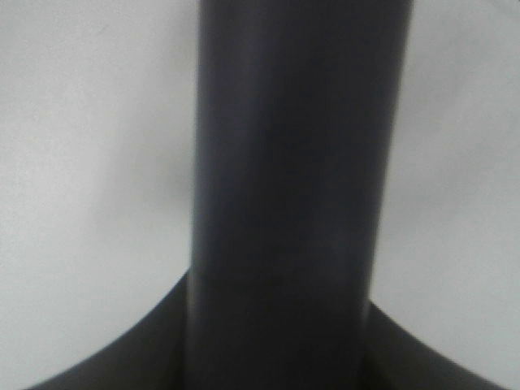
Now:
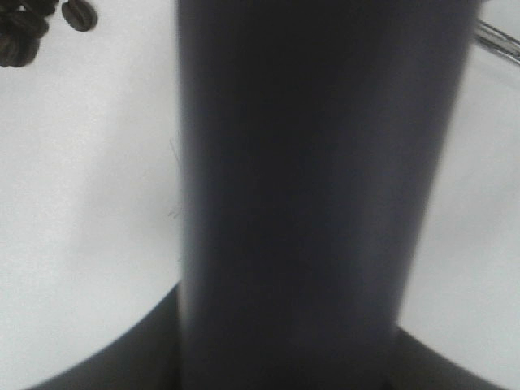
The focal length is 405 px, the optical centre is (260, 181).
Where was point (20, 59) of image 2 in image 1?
out of view
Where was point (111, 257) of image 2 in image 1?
[70, 114]
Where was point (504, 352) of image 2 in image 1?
[428, 246]
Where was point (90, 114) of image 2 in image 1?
out of view
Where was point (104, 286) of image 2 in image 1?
[62, 143]
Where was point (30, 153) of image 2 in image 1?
out of view
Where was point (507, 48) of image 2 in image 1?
out of view
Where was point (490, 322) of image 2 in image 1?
[416, 216]
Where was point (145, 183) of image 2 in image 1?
[104, 44]
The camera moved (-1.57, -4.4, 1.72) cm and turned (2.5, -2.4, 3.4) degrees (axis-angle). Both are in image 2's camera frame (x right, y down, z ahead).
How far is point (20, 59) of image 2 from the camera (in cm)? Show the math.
Same point in image 1: out of view, so can't triangulate
Estimated depth ~ 13.0 cm
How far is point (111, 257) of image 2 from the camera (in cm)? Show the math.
Same point in image 1: (70, 114)
Lens distortion: small
Corrected for the turn = (70, 114) rotated by (-2.5, 2.4, -3.4) degrees = (88, 144)
Shift in y = 144 - 257 = -113 px
Pixels from centre = 144 - 181 = -37 px
Depth = (focal length * move down - pixels from centre * move ahead) / shift = (405 * (-4.4) - (-37) * 1.72) / (-113) = (-1782 - (-63.64)) / (-113) = -1718.36 / (-113) = 15.2 cm
